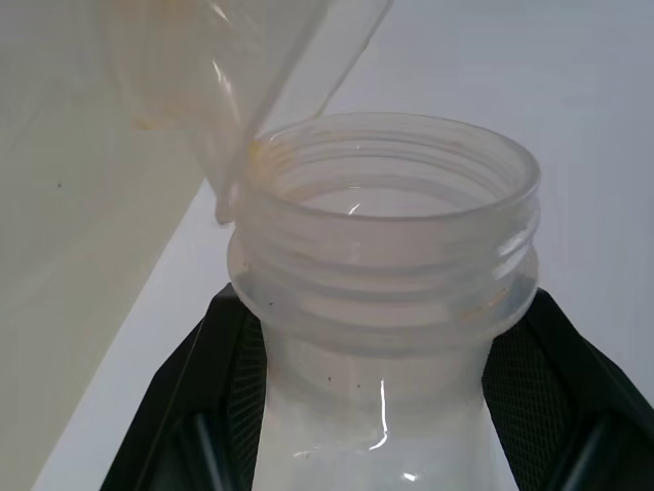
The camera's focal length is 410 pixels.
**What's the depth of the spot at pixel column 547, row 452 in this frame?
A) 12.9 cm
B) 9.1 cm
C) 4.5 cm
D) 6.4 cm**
D) 6.4 cm

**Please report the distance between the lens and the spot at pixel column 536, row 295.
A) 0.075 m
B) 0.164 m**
A) 0.075 m

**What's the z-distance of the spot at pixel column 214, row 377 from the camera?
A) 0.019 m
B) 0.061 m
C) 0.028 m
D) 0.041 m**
B) 0.061 m

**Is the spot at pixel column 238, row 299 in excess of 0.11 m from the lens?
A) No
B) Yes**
A) No

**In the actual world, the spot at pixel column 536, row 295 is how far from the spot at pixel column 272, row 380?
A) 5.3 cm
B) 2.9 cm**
A) 5.3 cm

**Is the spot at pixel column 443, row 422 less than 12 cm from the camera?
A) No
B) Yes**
B) Yes

